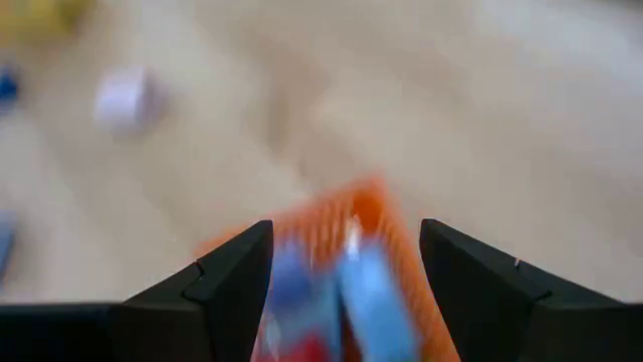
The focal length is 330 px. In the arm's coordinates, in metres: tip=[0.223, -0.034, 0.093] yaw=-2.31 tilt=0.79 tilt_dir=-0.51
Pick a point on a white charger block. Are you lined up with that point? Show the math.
White charger block: at (128, 97)
Where the gripper would land if lowered vertically: (368, 263)
Offset right in the image ≈ -0.201 m
Offset up in the image ≈ 0.149 m
Image right, in the arm's axes = (cos(yaw), sin(yaw)) = (cos(-2.31), sin(-2.31)) = (-0.674, -0.739)
Image up, in the arm's axes = (-sin(yaw), cos(yaw)) = (0.739, -0.674)
Move = offset right · image right + offset up · image up = -0.201 · (-0.674, -0.739) + 0.149 · (0.739, -0.674) = (0.246, 0.048) m
New position = tip + move = (0.223, -0.034) + (0.246, 0.048) = (0.469, 0.014) m
Length of the move = √(0.246² + 0.048²) = 0.251 m
Lined up (within 0.02 m)? 0.251 ≥ 0.02, so no
